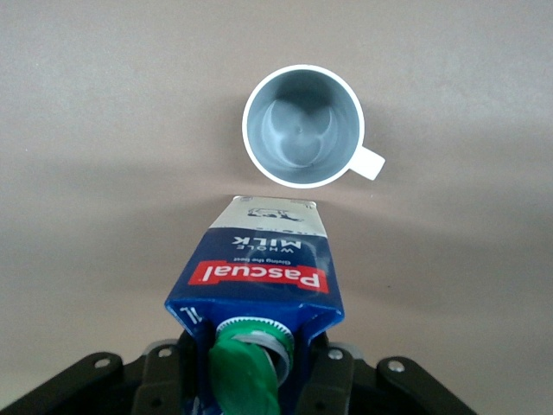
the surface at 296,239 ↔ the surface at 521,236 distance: 26.4 centimeters
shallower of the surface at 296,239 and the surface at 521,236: The surface at 296,239
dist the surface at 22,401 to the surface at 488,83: 37.3 centimeters
